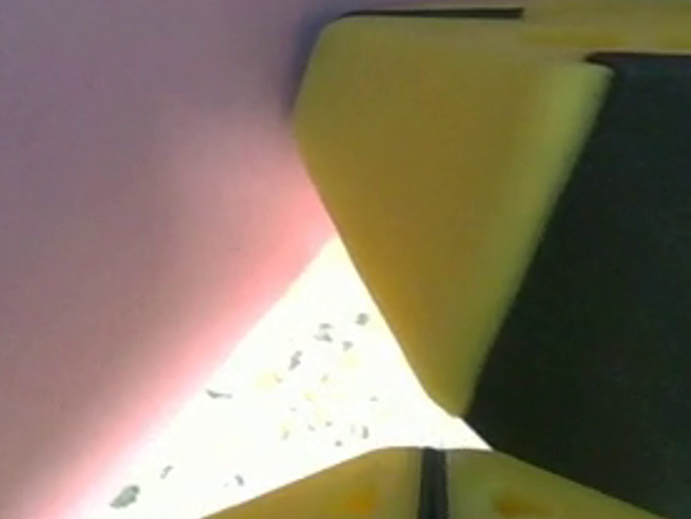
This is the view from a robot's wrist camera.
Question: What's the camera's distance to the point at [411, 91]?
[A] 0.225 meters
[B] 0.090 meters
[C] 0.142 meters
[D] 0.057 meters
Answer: B

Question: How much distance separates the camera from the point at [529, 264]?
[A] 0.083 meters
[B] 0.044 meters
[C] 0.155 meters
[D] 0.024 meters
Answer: A

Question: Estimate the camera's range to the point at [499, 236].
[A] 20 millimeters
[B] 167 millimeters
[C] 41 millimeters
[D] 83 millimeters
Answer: D

